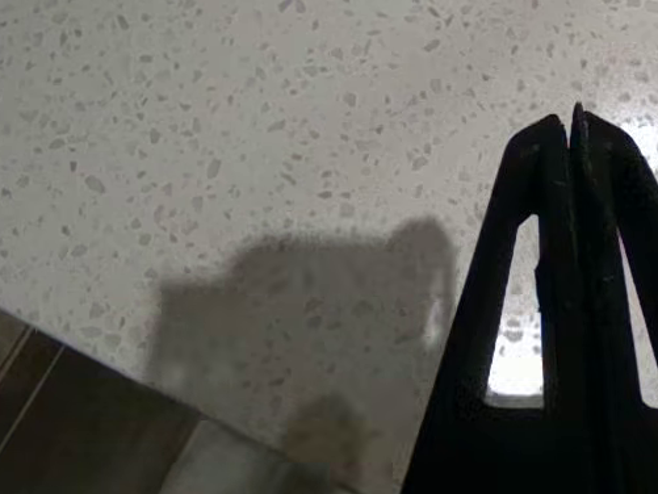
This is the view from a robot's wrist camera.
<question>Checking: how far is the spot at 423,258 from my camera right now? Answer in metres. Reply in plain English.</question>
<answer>Roughly 0.271 m from the viewpoint.</answer>
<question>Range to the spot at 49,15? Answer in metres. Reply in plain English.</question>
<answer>0.296 m or so.</answer>
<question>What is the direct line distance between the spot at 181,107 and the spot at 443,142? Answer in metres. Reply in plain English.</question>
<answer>Estimated: 0.085 m.</answer>
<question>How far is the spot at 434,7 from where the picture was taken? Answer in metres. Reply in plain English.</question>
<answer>Maybe 0.281 m.</answer>
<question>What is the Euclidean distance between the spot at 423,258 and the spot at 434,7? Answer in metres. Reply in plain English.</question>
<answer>That's roughly 0.085 m.</answer>
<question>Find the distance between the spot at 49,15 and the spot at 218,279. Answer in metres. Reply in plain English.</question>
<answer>Roughly 0.105 m.</answer>
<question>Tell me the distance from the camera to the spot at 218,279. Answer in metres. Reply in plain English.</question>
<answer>Roughly 0.277 m.</answer>
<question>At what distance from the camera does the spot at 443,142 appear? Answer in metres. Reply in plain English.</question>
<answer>It's 0.275 m away.</answer>
